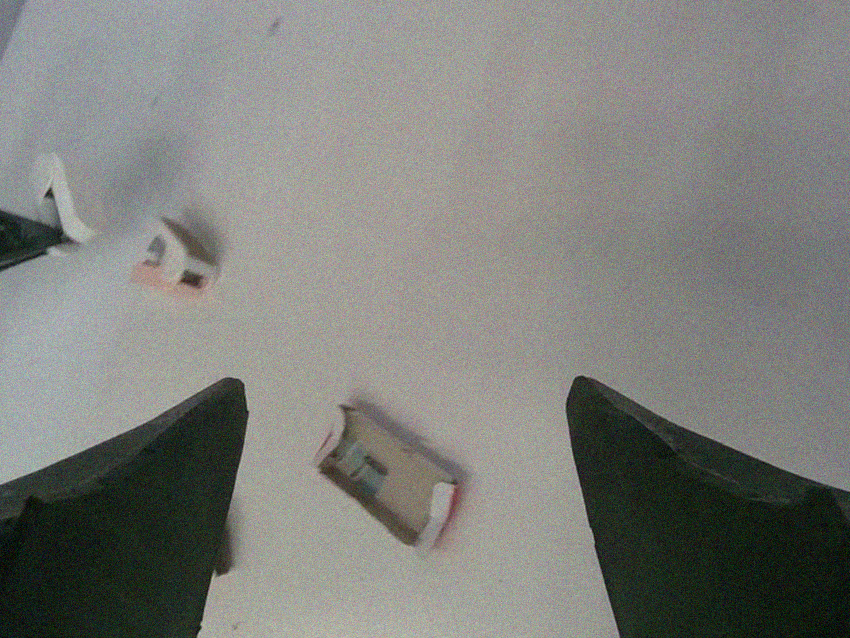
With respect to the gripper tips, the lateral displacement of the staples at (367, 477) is two centimetres left.
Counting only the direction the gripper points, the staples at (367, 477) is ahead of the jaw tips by four centimetres.
